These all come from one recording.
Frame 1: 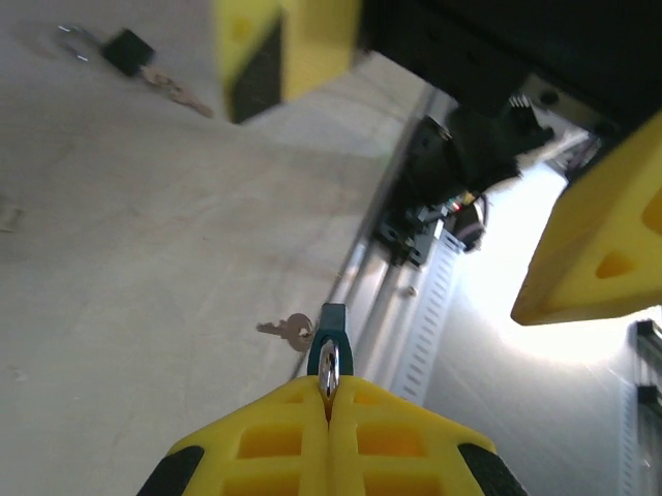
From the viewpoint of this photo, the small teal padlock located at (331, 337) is 99mm away.
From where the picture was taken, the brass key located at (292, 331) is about 343mm away.
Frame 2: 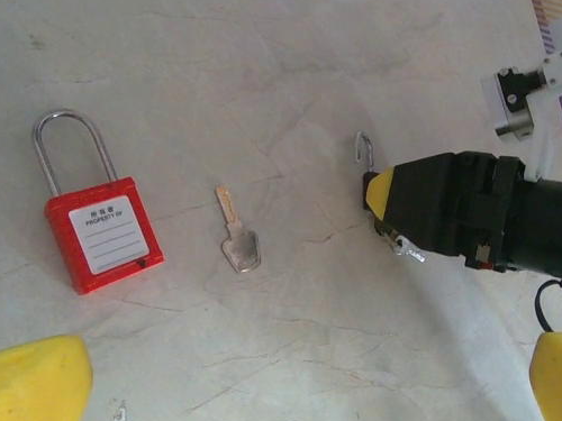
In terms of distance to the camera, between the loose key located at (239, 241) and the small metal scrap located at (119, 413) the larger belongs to the loose key.
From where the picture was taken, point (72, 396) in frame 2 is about 92mm away.
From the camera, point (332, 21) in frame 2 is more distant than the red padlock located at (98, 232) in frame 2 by 146mm.
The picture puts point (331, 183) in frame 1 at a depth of 412mm.
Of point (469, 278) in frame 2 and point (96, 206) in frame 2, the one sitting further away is point (469, 278) in frame 2.
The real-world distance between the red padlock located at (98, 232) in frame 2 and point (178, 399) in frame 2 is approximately 94mm.
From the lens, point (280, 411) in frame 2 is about 257mm away.
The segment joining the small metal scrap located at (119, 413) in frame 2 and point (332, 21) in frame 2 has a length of 307mm.
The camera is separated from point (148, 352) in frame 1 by 283mm.
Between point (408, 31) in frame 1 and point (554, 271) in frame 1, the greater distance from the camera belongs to point (408, 31) in frame 1.
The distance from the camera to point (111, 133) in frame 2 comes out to 237mm.
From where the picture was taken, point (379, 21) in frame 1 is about 134mm away.
